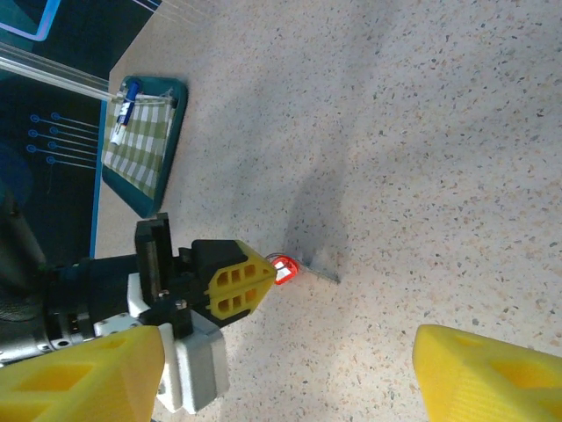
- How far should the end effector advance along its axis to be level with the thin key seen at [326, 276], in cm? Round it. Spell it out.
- Sixteen centimetres.
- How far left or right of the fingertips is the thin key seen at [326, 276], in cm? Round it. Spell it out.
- Three centimetres right.
